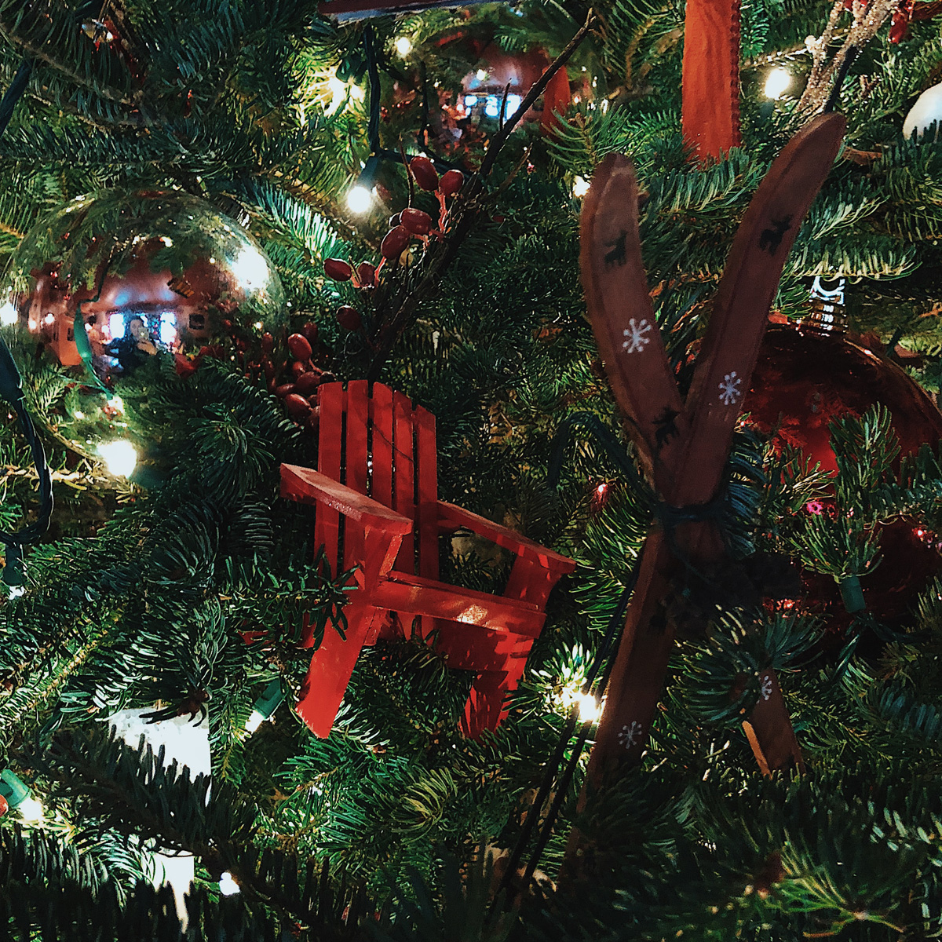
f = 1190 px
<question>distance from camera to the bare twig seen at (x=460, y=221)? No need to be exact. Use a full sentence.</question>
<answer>The distance from the camera to the bare twig seen at (x=460, y=221) comes out to 0.32 metres.</answer>
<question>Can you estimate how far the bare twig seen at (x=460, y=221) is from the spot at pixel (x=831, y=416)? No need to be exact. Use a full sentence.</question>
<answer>As the crow flies, the spot at pixel (x=831, y=416) to the bare twig seen at (x=460, y=221) is 0.11 metres.</answer>
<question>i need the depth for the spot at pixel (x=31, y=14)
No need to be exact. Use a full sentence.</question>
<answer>The distance from the camera to the spot at pixel (x=31, y=14) is 0.28 metres.</answer>
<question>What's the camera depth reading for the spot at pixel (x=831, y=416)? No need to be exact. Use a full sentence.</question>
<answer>In this image, the depth of the spot at pixel (x=831, y=416) is roughly 0.28 metres.</answer>
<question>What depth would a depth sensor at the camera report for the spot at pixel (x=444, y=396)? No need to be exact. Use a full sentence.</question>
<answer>The estimated depth of the spot at pixel (x=444, y=396) from the camera is 0.33 metres.</answer>
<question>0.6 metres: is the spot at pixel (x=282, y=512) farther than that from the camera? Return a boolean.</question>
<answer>false</answer>
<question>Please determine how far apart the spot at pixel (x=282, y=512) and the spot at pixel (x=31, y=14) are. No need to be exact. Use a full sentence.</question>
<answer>Measured point to point, the spot at pixel (x=282, y=512) and the spot at pixel (x=31, y=14) are 0.14 metres apart.</answer>
